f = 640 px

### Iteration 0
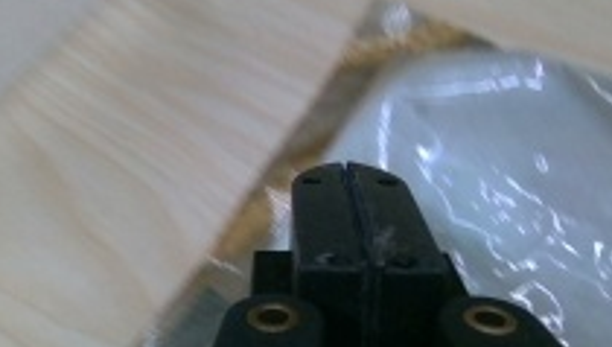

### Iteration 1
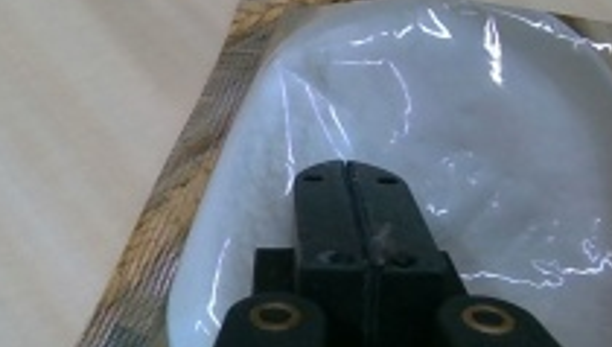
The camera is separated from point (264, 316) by 7.1 centimetres.
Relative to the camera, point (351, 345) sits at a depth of 7.7 centimetres.
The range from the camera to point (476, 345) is 6.6 centimetres.
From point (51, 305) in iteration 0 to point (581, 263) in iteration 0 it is 12.1 centimetres.
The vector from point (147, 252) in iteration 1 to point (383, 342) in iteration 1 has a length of 7.2 centimetres.
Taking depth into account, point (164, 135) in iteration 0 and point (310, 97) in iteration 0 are 4.1 centimetres apart.
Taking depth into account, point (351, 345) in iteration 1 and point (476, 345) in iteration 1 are 1.6 centimetres apart.
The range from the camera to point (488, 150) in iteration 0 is 15.9 centimetres.
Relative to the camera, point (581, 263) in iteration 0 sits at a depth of 14.0 centimetres.
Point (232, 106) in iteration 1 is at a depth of 13.9 centimetres.
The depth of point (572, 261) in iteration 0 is 14.1 centimetres.
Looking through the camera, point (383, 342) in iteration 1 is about 7.6 centimetres away.
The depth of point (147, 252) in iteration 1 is 13.4 centimetres.
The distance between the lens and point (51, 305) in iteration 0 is 14.7 centimetres.
